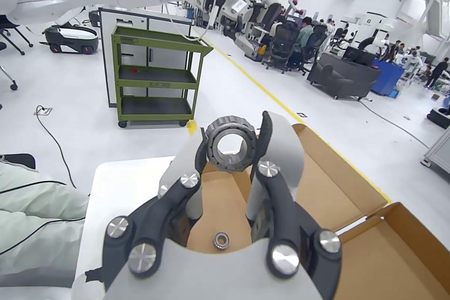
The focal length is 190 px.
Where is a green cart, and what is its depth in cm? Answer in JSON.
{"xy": [132, 109], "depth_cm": 158.3}
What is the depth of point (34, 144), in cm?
127.2
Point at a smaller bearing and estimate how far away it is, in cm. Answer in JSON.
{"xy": [222, 241], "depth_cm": 45.3}
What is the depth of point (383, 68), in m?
2.643
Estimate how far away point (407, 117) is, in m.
2.480
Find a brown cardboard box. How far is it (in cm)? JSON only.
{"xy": [404, 291], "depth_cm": 27.2}
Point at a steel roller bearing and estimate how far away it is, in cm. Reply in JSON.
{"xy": [229, 125], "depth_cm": 12.3}
